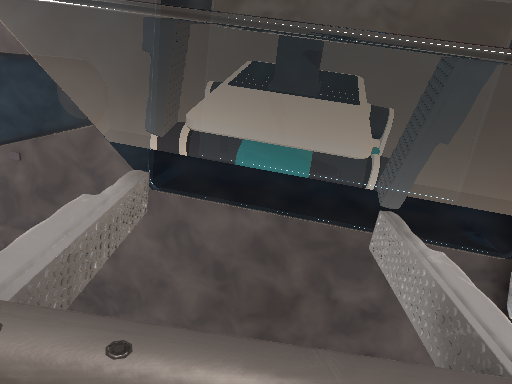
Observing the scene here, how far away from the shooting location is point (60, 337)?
6.8cm

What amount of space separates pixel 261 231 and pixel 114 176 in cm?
17.1

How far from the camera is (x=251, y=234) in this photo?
395mm

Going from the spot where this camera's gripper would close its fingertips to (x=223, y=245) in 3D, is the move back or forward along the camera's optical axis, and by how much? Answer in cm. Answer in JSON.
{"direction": "forward", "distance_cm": 19.7}

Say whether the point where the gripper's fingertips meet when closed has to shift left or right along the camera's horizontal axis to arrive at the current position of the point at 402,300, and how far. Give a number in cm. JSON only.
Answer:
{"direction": "right", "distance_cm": 6.1}

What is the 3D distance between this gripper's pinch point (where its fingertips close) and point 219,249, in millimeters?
211

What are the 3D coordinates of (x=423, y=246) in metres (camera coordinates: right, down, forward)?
(0.075, 0.024, 0.165)

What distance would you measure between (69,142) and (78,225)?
31.1 centimetres

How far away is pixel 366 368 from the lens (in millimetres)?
73

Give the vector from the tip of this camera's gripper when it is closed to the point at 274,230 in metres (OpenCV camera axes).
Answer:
(0.016, 0.030, 0.181)

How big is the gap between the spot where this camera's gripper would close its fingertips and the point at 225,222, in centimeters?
19.3

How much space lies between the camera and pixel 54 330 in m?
0.07

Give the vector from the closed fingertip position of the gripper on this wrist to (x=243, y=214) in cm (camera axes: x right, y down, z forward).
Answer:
(-1.7, 1.3, 18.2)

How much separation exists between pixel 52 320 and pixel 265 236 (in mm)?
326

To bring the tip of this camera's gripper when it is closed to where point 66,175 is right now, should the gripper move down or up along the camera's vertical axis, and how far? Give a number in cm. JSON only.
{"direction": "up", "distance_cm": 2.9}

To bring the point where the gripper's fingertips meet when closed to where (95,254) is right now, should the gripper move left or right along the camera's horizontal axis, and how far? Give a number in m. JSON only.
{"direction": "left", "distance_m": 0.065}

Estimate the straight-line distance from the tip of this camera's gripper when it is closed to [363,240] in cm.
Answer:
20.1

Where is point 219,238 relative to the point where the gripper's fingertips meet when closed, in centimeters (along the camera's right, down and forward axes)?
(-4.3, 4.0, 19.5)

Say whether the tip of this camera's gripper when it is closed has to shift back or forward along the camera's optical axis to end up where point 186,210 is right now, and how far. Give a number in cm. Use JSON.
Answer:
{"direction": "forward", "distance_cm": 19.3}

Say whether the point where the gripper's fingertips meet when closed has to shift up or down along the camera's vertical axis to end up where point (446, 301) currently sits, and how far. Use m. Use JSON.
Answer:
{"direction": "down", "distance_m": 0.028}
